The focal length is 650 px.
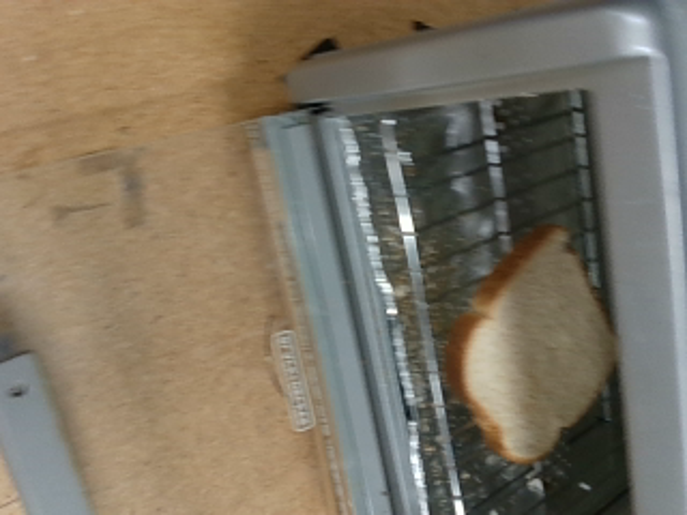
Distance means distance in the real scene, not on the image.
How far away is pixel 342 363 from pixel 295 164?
0.377 ft

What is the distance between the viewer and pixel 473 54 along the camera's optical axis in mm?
239

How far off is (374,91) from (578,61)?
9.0 centimetres

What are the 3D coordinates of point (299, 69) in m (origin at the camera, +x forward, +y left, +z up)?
(0.312, 0.026, 0.088)

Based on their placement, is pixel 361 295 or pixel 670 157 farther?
pixel 361 295

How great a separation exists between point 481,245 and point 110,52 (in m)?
0.240

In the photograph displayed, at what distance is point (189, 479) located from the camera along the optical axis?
1.318 feet

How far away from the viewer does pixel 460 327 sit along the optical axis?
31.9 cm

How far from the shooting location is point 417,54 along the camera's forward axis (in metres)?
0.255

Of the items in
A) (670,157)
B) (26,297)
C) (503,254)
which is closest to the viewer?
(670,157)

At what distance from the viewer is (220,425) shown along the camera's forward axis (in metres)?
0.408

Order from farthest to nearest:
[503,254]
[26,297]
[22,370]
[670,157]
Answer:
[503,254] → [26,297] → [22,370] → [670,157]

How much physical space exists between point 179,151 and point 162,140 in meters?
0.011

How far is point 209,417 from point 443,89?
252 mm

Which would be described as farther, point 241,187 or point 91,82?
point 241,187

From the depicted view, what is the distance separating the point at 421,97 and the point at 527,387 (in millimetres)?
163

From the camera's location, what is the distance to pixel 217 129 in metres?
0.380

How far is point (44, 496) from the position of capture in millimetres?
292

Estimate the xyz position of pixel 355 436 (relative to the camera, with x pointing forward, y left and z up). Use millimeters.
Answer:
(381, -1, -106)

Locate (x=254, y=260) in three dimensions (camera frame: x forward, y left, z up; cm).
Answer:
(40.4, 6.1, -0.4)

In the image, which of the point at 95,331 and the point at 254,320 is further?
the point at 254,320

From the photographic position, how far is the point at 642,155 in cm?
22.1

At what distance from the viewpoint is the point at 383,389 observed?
36.9cm
